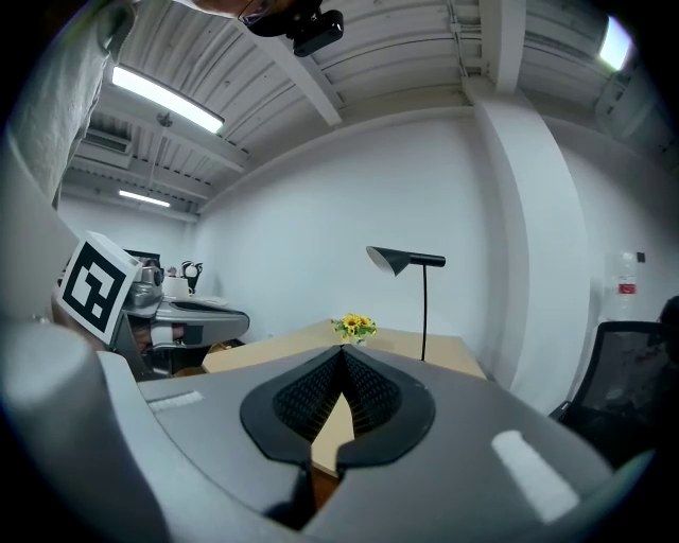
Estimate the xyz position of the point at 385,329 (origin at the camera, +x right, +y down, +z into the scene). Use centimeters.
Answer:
(32.3, 44.7, 110.7)

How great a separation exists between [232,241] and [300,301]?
177.3 centimetres

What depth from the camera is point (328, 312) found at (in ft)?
4.578

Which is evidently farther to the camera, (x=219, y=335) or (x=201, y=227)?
(x=201, y=227)

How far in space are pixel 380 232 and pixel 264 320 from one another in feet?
5.473

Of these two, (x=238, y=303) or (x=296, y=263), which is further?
(x=238, y=303)

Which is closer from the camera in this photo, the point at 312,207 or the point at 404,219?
the point at 404,219

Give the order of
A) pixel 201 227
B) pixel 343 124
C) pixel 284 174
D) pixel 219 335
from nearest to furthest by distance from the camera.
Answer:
pixel 219 335 → pixel 343 124 → pixel 284 174 → pixel 201 227

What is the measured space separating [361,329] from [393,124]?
180.7cm

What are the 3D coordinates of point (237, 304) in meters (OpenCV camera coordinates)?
(-1.589, 0.558, 2.159)

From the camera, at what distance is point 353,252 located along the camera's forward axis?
4.334 feet

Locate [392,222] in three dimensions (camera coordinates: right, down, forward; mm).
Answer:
(393, -359, 1189)

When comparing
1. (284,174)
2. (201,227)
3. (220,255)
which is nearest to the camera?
(284,174)

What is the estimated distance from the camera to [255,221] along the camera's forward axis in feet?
6.730

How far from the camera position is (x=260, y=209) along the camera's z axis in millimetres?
2014

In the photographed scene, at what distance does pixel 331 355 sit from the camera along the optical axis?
9.0 cm

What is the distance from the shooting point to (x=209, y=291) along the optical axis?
2749mm

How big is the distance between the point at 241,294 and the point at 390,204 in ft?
7.416

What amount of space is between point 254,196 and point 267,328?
1.887 m

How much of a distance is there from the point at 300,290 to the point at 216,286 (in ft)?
7.113

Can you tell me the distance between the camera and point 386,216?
121.1 centimetres

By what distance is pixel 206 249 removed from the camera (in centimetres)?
296.7

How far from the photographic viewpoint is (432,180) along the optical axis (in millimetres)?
1051
